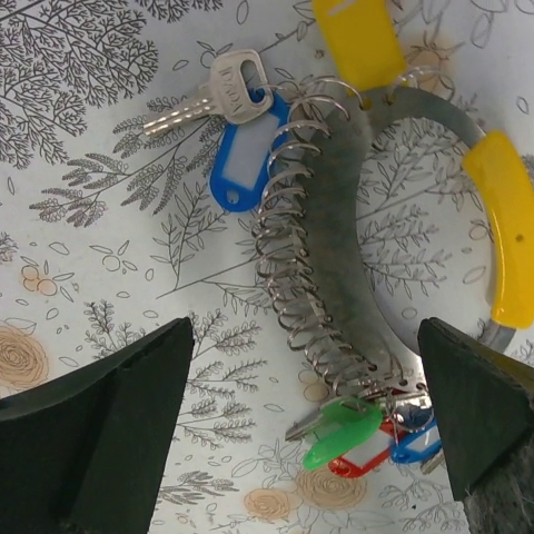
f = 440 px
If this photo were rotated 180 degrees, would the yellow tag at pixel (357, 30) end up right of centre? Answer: no
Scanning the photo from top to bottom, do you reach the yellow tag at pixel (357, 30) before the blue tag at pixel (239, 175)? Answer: yes
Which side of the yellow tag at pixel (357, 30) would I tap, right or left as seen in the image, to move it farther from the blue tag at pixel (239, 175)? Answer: left
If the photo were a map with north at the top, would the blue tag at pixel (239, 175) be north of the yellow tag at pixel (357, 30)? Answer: no
